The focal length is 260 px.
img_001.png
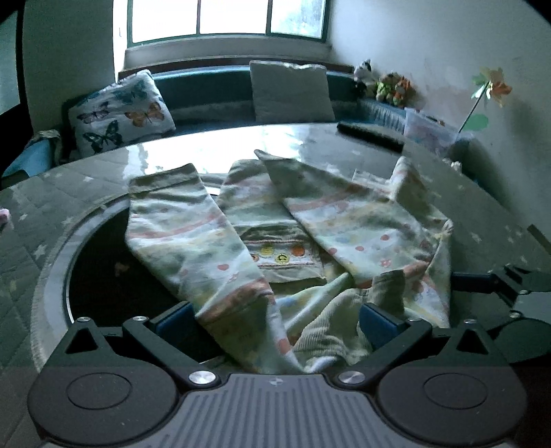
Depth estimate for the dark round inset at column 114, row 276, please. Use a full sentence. From the look of it, the dark round inset at column 114, row 276 is 0.21 m from the camera.
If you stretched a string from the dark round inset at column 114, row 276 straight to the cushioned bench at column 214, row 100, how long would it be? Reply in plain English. Straight-line distance, the dark round inset at column 114, row 276 to the cushioned bench at column 214, row 100: 1.72 m.
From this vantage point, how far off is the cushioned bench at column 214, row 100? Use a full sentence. The distance from the camera to the cushioned bench at column 214, row 100 is 1.56 m.
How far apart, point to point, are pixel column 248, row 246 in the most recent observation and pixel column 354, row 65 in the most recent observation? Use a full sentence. Pixel column 248, row 246 in the most recent observation and pixel column 354, row 65 in the most recent observation are 2.56 m apart.
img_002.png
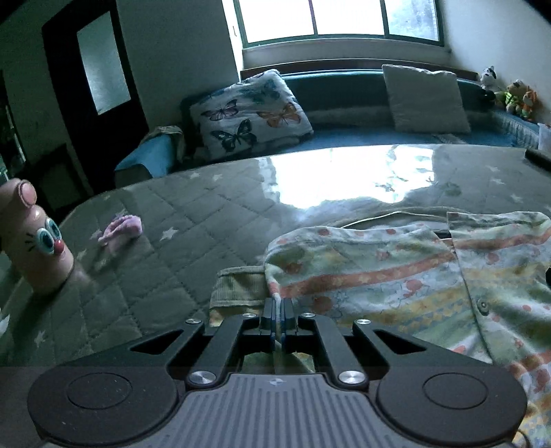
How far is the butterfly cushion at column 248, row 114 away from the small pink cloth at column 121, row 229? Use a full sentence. The distance from the butterfly cushion at column 248, row 114 to the small pink cloth at column 121, row 229 is 1.24 m.
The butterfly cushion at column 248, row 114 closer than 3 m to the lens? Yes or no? Yes.
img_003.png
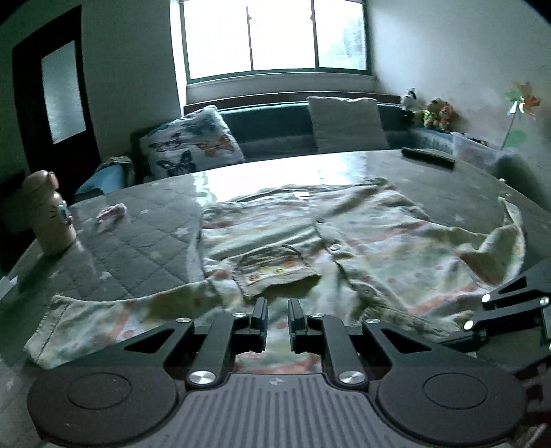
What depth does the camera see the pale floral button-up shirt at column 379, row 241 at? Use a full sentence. The pale floral button-up shirt at column 379, row 241 has a depth from the camera of 0.31 m.
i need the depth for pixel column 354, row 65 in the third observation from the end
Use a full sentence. The estimated depth of pixel column 354, row 65 in the third observation from the end from the camera is 1.99 m.
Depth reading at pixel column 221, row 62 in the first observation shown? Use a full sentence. Pixel column 221, row 62 in the first observation shown sits 1.78 m from the camera.
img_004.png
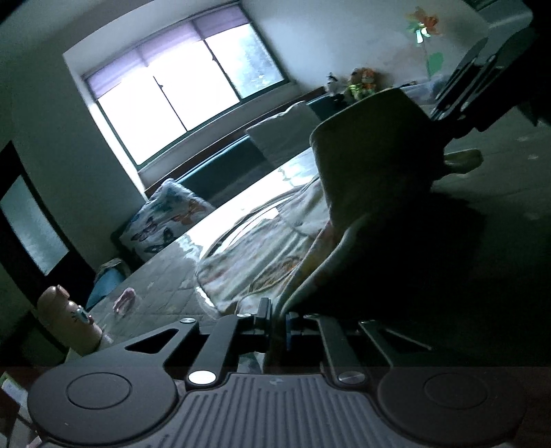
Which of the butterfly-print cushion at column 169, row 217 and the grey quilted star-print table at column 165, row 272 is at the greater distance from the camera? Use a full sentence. Of the butterfly-print cushion at column 169, row 217 and the grey quilted star-print table at column 165, row 272, the camera is farther from the butterfly-print cushion.
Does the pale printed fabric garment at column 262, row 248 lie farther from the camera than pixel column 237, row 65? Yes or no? No.
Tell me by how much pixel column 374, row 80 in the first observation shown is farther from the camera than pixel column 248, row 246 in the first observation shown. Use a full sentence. The additional distance from the camera to pixel column 374, row 80 in the first observation shown, beyond pixel column 248, row 246 in the first observation shown, is 1.53 m.
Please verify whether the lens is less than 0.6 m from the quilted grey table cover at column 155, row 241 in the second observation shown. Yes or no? Yes.
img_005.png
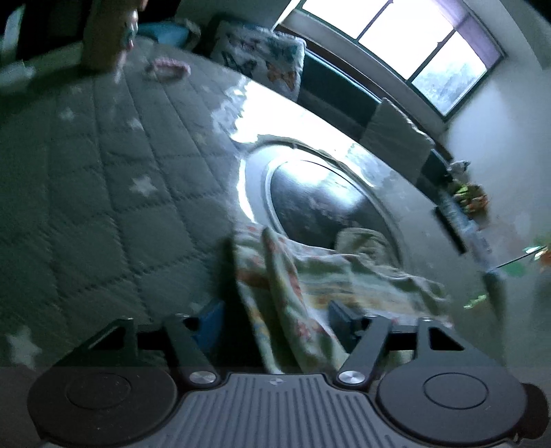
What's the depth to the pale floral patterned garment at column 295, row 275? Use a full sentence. The z-distance from the camera to the pale floral patterned garment at column 295, row 275 is 0.18 m.
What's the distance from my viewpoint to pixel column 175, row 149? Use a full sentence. Looking through the camera, pixel column 175, row 149 is about 0.24 m away.
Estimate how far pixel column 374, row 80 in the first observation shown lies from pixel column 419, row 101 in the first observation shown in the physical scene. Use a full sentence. The direct distance between pixel column 419, row 101 in the first observation shown and pixel column 374, row 80 in the first observation shown works out to 0.50 m.
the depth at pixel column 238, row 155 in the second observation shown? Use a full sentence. The estimated depth of pixel column 238, row 155 in the second observation shown from the camera is 1.31 m.
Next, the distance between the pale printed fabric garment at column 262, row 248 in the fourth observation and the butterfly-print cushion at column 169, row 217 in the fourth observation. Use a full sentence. The segment joining the pale printed fabric garment at column 262, row 248 in the fourth observation and the butterfly-print cushion at column 169, row 217 in the fourth observation has a length of 1.46 m.
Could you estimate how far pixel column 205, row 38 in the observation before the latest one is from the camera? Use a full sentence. The picture puts pixel column 205, row 38 in the observation before the latest one at a depth of 2.21 m.
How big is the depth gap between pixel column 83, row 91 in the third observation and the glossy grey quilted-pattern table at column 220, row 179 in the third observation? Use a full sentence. Pixel column 83, row 91 in the third observation is more remote from the camera than the glossy grey quilted-pattern table at column 220, row 179 in the third observation by 0.81 m.
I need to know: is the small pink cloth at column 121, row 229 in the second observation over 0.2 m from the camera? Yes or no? Yes.
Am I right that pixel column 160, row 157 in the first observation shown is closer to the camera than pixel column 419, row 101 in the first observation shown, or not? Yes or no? Yes.
